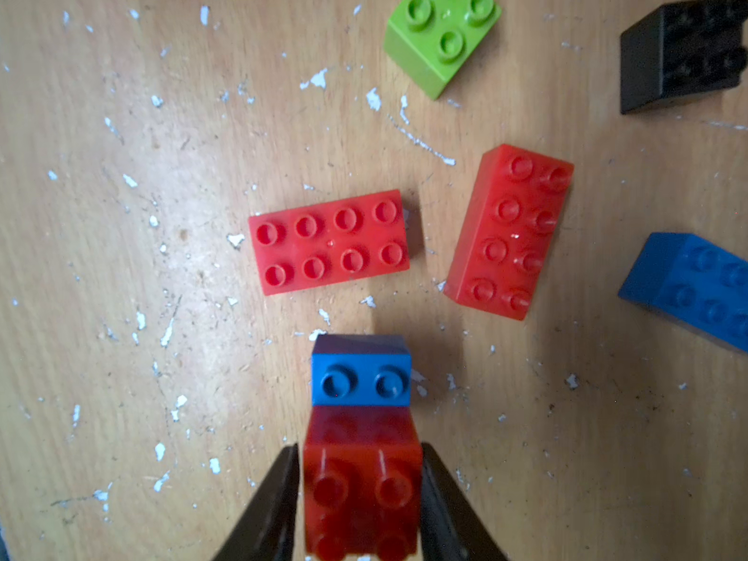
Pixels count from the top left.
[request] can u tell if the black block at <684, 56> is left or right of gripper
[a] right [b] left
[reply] a
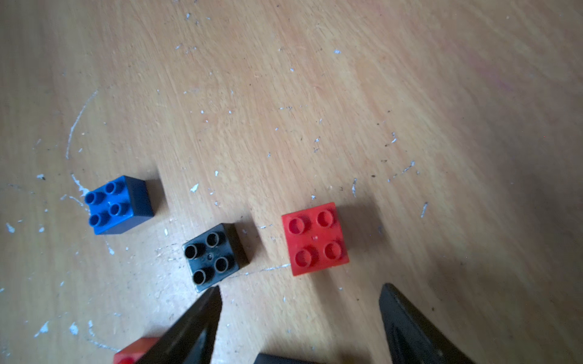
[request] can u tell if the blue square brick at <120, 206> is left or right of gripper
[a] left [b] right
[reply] a
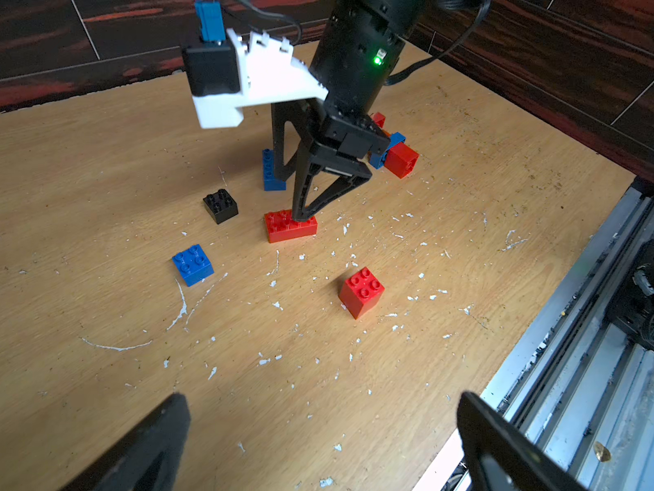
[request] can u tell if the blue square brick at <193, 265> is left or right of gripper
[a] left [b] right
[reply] a
